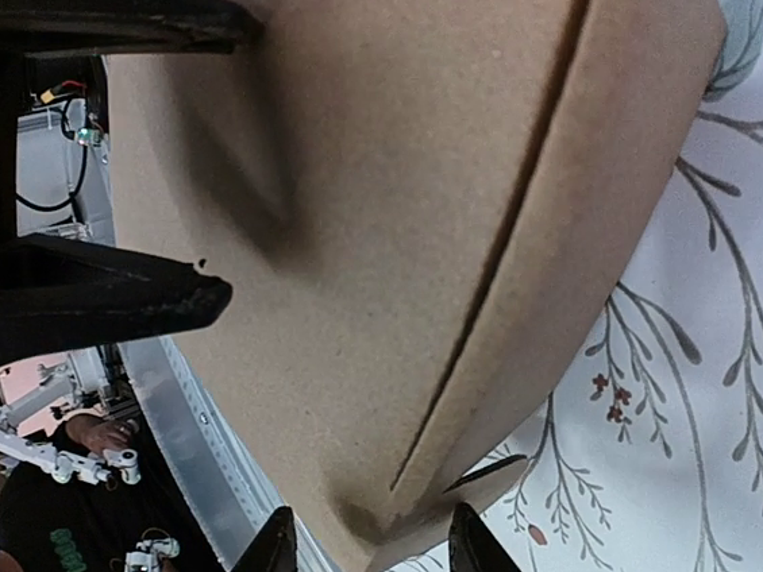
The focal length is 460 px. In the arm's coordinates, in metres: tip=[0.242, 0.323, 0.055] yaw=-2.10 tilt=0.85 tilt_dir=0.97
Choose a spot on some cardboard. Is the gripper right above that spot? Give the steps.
Cardboard: pixel (420, 182)
Where the gripper would land: (372, 526)
Gap right in the picture ≈ 0.015 m
Gap up in the picture ≈ 0.076 m
Picture right, in the arm's axes = (cos(yaw), sin(yaw)) = (cos(-2.10), sin(-2.10)) = (-0.505, -0.863)
Picture up, in the arm's axes = (-sin(yaw), cos(yaw)) = (0.863, -0.505)
Move = gap right · picture right + gap up · picture up = 0.015 · (-0.505, -0.863) + 0.076 · (0.863, -0.505) = (0.058, -0.051) m
Target = tip + move = (0.242, 0.323) + (0.058, -0.051) = (0.300, 0.272) m
Length of the move = √(0.058² + (-0.051)²) = 0.077 m
Lined up (within 0.02 m)? 0.077 ≥ 0.02, so no
